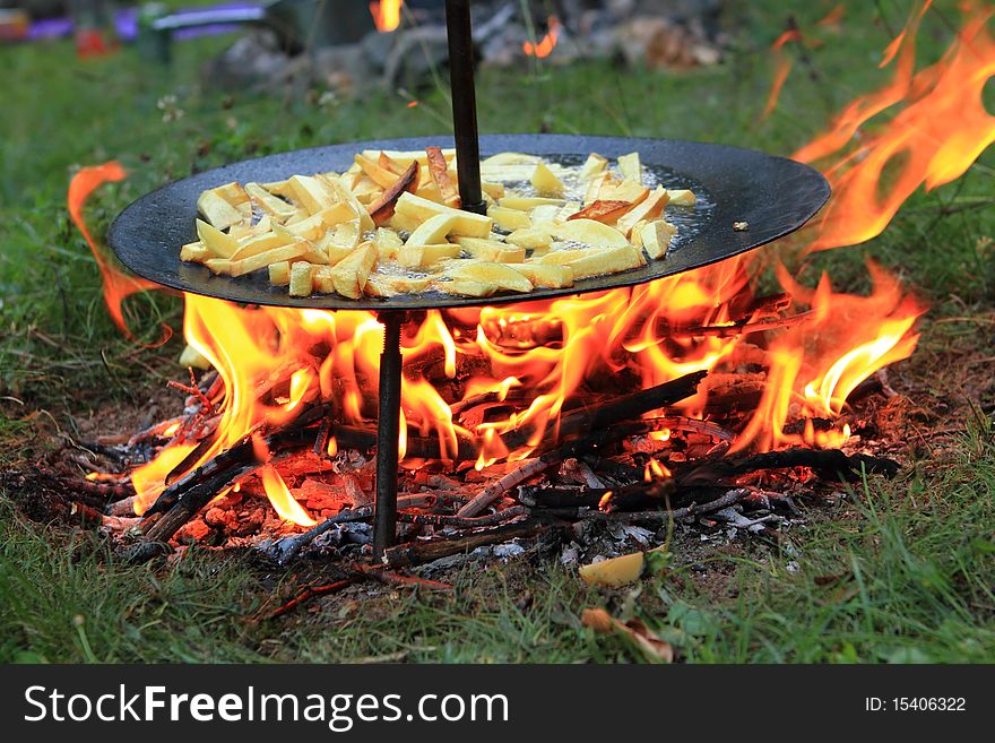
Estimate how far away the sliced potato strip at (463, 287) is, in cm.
227.5
